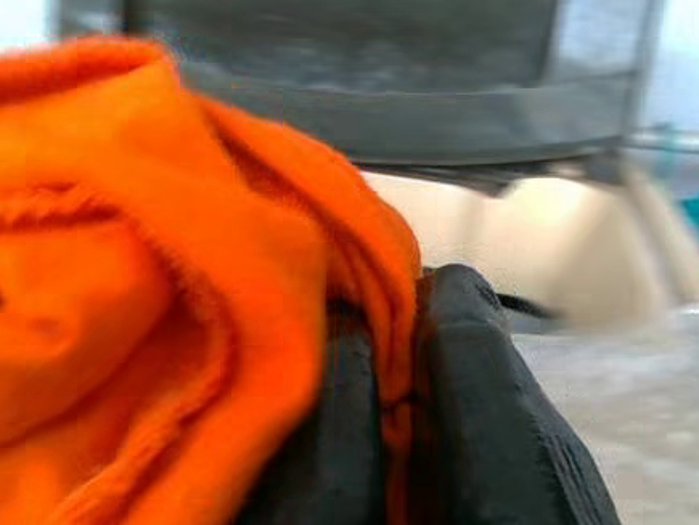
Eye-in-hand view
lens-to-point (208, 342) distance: 64 mm.
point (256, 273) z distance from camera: 63 mm.
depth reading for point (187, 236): 62 mm.
